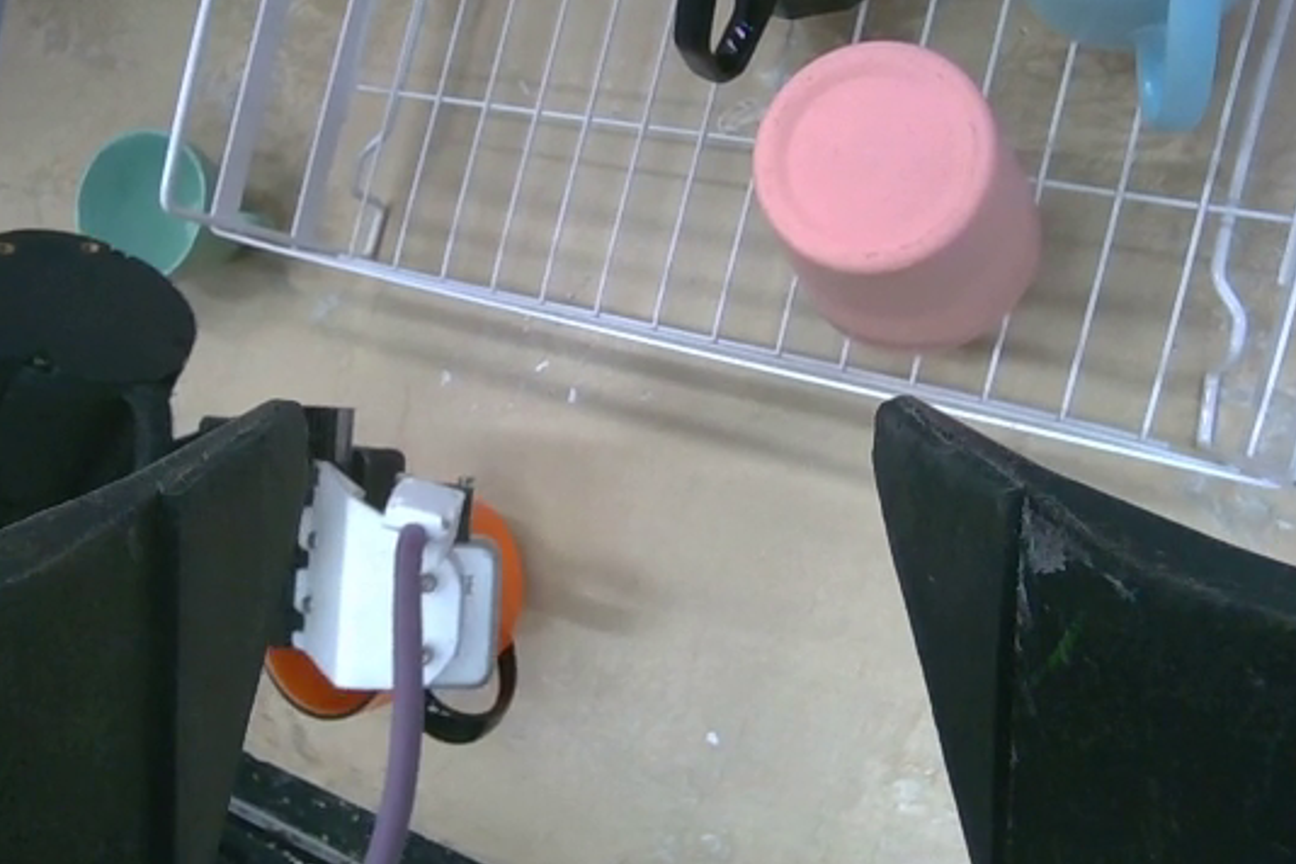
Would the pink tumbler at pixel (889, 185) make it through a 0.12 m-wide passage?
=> yes
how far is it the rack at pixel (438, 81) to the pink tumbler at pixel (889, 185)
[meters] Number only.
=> 0.321
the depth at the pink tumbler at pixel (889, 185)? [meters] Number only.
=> 0.239
